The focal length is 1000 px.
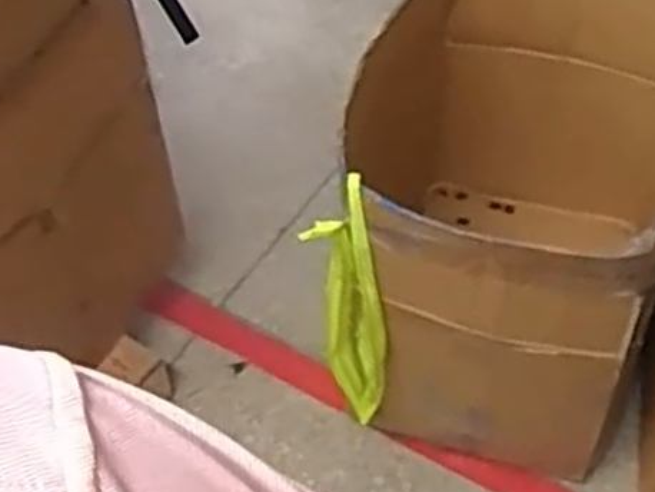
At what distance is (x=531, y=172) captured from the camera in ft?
5.25

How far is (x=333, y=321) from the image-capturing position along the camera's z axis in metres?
1.22

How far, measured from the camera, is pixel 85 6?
106.3 centimetres

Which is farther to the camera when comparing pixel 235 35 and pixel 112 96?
pixel 235 35

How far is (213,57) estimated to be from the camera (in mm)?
2106

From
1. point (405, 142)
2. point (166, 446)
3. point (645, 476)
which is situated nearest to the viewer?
point (166, 446)

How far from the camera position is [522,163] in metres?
1.59

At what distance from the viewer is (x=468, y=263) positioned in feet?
3.46

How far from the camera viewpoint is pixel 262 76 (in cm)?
202.5

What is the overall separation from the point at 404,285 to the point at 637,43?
520 mm

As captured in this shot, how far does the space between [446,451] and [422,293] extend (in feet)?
1.17

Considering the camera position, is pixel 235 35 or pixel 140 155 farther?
pixel 235 35

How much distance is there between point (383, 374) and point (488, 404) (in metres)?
0.14

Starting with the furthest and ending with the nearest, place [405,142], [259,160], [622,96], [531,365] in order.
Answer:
[259,160], [405,142], [622,96], [531,365]

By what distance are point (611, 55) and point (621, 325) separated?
0.49m

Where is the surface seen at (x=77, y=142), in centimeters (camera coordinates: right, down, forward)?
(-27.8, -11.6, 113.6)

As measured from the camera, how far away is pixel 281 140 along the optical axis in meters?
1.91

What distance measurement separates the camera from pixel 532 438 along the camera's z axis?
1297 mm

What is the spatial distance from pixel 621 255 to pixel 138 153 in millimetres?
600

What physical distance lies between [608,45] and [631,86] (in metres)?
0.08

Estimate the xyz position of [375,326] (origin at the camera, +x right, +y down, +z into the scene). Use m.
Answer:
(0.057, 0.095, 1.179)

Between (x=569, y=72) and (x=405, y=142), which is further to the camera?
(x=405, y=142)

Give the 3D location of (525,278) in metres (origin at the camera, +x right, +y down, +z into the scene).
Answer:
(0.210, 0.034, 1.049)
